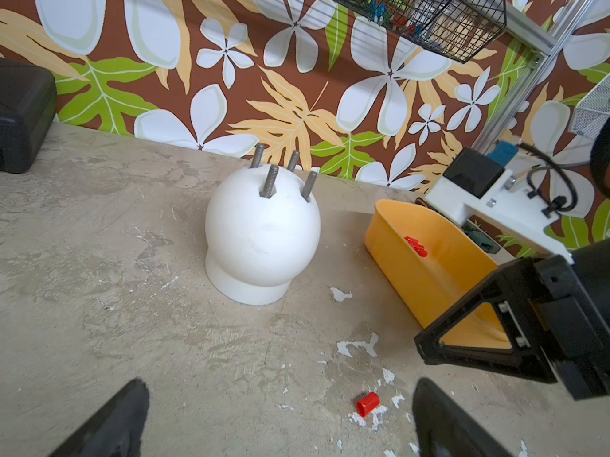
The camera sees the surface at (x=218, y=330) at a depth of 26.5 centimetres.
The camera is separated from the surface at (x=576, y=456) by 32.1 centimetres.
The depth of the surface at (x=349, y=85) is 61.9 centimetres.
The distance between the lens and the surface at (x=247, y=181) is 26.6 centimetres.
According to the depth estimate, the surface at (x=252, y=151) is 61.9 centimetres from the camera.
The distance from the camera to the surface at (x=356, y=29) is 55.9 centimetres.
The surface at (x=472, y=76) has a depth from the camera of 72.6 centimetres.
